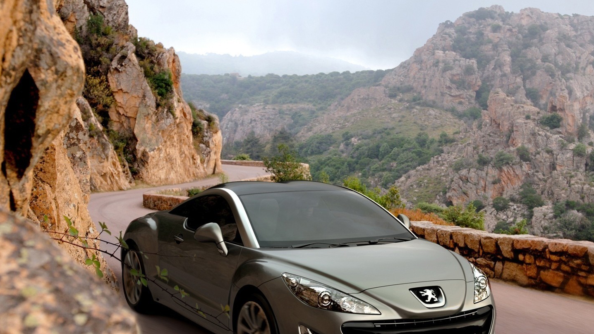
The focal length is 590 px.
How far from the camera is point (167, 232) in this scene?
18.4ft

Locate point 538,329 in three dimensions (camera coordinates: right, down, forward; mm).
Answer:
(2474, 1661, 6017)

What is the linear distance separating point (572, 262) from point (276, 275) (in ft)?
17.9

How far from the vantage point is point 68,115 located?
310 centimetres

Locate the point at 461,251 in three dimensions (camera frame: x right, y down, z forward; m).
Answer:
(2.66, 1.36, 9.52)

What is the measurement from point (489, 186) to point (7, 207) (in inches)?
3004

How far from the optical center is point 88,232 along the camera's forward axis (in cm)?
705

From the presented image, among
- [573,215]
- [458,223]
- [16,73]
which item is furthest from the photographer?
[573,215]

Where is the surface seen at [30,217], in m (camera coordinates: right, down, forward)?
(-2.19, 0.41, 4.86)

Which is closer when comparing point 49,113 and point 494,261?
point 49,113

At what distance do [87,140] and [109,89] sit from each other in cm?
745

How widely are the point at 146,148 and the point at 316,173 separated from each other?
138 feet

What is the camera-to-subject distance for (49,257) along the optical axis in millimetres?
1695

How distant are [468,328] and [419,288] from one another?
0.46 metres

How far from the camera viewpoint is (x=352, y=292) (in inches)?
145

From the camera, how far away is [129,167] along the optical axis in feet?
120

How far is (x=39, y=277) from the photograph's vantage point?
5.31 ft

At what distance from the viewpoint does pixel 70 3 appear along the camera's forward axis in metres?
36.8

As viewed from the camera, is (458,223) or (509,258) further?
(458,223)

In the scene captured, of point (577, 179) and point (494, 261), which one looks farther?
point (577, 179)

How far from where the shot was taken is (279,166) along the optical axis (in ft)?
96.4

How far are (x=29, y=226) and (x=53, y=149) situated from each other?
4432mm

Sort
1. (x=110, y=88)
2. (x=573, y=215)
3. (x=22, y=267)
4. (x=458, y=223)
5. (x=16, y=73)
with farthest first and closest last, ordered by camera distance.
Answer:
(x=573, y=215), (x=110, y=88), (x=458, y=223), (x=16, y=73), (x=22, y=267)
